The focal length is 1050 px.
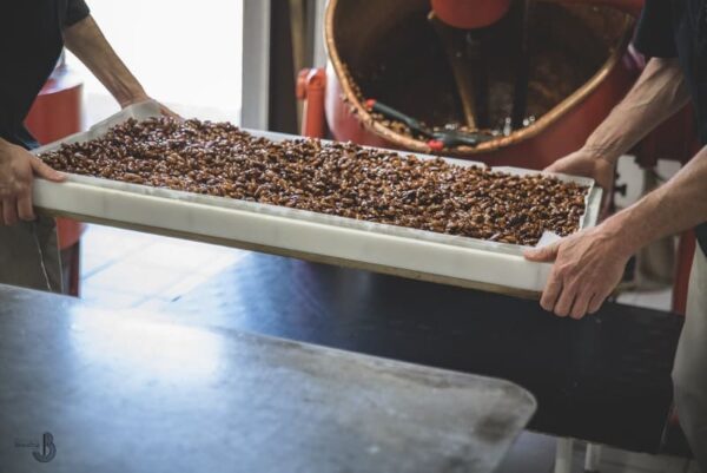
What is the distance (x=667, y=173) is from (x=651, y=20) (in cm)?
230

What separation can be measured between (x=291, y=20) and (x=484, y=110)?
46.4 inches

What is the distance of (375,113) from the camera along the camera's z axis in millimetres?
3127

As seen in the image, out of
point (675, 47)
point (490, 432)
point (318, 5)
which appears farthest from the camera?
point (318, 5)

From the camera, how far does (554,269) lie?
1.82 metres

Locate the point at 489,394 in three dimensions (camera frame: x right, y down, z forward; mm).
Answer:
(155, 179, 1192)

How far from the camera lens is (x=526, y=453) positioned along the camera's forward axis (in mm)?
3002

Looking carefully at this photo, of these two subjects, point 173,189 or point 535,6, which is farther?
point 535,6

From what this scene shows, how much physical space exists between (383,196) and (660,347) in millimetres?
1088

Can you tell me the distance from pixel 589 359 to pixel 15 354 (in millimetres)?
1819

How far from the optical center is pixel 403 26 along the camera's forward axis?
11.5ft

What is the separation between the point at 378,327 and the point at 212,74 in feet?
7.55

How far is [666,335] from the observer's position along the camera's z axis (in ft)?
9.59

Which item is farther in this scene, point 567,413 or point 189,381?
point 567,413

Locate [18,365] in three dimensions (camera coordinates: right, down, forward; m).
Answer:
(-0.39, 0.15, 1.23)

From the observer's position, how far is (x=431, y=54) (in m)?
3.54

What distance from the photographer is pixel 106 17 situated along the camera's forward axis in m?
4.82

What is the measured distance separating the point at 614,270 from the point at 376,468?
2.95ft

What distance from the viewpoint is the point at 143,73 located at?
4.85 metres

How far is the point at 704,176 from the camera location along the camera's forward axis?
1.82 metres

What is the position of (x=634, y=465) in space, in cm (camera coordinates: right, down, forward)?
(80, 65, 298)

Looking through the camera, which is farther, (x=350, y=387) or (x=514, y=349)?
(x=514, y=349)

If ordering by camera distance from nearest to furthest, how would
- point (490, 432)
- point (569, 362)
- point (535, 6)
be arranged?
point (490, 432), point (569, 362), point (535, 6)
